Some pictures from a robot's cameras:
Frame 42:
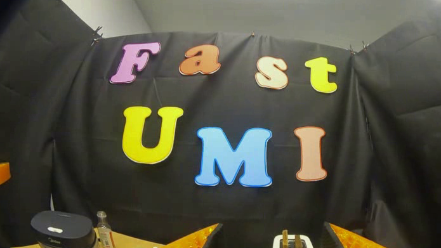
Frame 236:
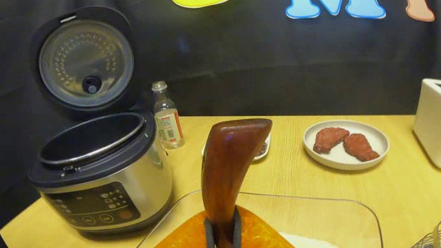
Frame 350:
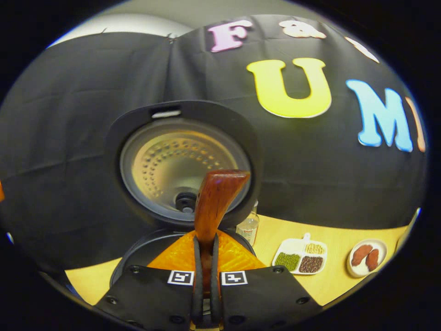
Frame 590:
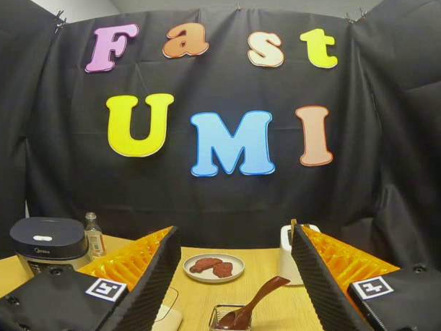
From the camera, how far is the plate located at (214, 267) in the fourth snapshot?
72.6 centimeters
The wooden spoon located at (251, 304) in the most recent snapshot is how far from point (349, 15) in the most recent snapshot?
181.4 centimeters
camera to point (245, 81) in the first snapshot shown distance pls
109.1 centimeters
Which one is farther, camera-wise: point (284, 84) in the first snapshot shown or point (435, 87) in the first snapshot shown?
point (284, 84) in the first snapshot shown
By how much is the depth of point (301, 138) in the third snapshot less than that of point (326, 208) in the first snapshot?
35.7 centimeters
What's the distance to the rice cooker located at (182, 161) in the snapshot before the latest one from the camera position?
18.2 centimeters
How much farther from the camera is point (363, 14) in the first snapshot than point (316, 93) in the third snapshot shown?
131.9 centimeters
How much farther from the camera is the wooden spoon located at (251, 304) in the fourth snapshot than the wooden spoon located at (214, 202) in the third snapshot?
25.4 centimeters
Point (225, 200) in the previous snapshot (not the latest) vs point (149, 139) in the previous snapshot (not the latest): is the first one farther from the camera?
no
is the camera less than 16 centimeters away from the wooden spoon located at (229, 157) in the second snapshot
yes
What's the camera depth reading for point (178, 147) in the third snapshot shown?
16.8 centimeters
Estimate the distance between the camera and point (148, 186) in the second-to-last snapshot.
20.3 centimeters
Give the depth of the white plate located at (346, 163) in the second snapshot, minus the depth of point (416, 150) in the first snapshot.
-17.1 centimeters
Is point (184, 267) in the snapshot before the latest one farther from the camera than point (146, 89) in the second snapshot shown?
no
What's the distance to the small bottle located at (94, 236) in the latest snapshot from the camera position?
73.4 centimeters
